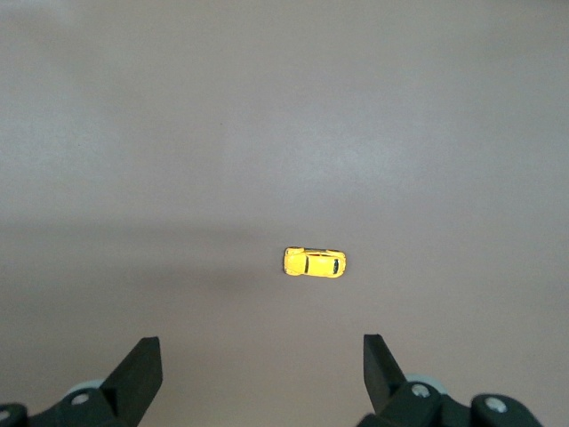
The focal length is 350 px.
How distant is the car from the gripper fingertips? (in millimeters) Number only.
419
